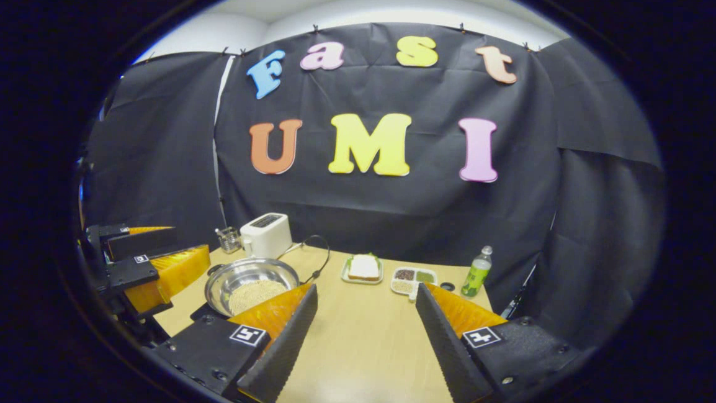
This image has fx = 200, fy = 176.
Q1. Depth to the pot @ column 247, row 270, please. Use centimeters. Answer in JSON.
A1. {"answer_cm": 52.0}

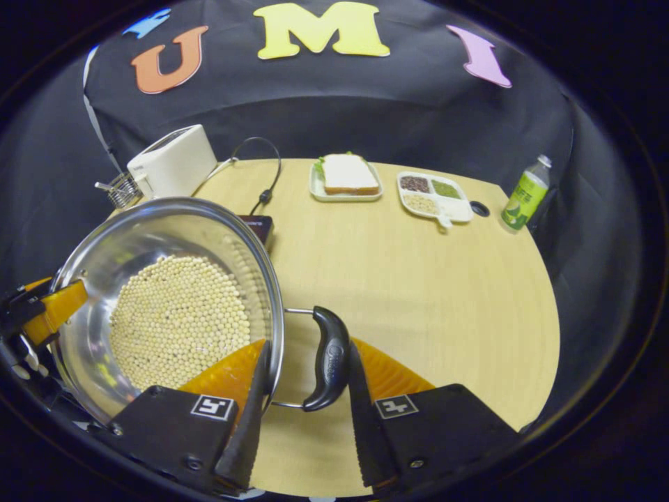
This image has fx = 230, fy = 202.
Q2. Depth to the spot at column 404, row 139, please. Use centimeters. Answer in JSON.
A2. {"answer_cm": 57.6}

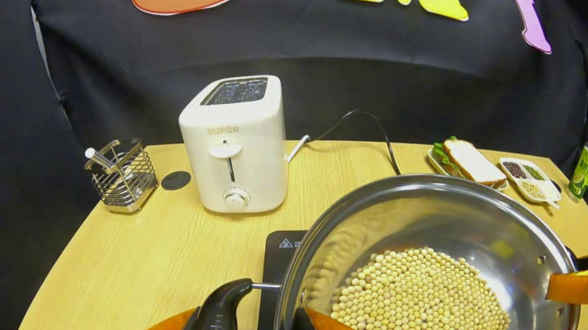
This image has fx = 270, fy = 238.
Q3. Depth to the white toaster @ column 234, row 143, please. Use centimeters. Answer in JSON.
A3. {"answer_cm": 27.2}

